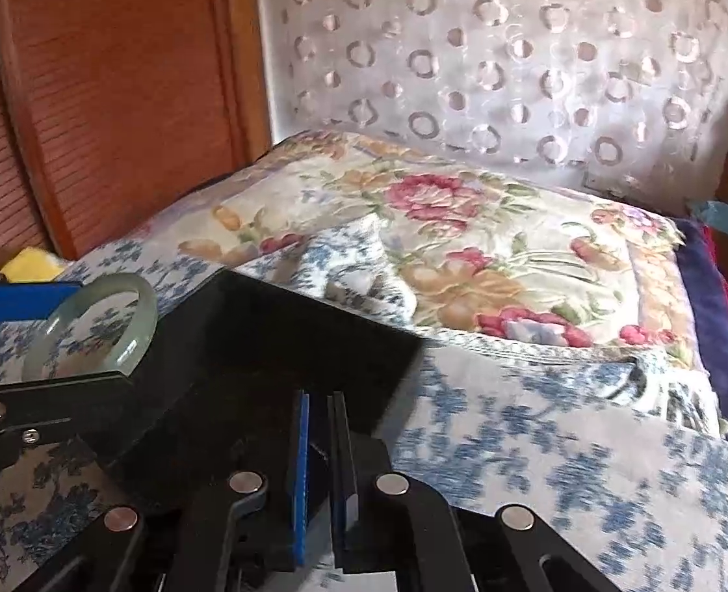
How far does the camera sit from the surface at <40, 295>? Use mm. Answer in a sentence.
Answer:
Measured from the camera, the surface at <40, 295> is 134 millimetres away.
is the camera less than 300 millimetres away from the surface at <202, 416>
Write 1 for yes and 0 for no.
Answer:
1
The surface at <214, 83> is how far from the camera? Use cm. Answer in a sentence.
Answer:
The distance from the camera to the surface at <214, 83> is 105.3 centimetres.
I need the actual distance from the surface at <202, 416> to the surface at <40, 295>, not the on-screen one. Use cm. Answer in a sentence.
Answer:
As the crow flies, the surface at <202, 416> to the surface at <40, 295> is 10.7 centimetres.
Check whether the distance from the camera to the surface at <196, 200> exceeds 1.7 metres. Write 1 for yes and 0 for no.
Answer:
0
